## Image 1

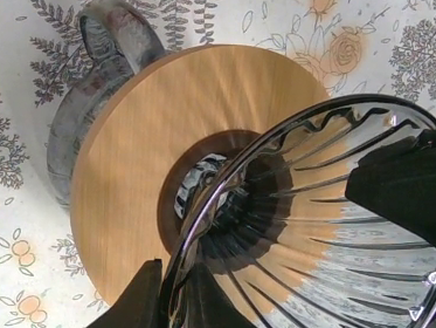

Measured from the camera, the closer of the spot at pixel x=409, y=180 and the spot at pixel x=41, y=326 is the spot at pixel x=409, y=180.
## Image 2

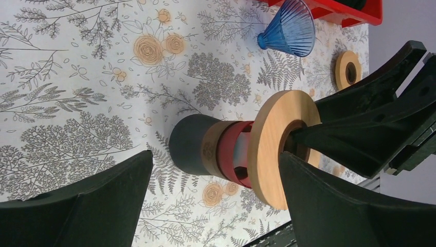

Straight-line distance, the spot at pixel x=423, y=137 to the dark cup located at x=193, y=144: 21.5 cm.
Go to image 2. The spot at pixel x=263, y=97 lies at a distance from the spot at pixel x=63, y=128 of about 32.2 cm.
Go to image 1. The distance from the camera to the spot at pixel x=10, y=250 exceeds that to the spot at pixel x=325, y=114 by 11.8 cm.
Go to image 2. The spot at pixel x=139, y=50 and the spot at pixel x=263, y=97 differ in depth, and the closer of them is the spot at pixel x=139, y=50.
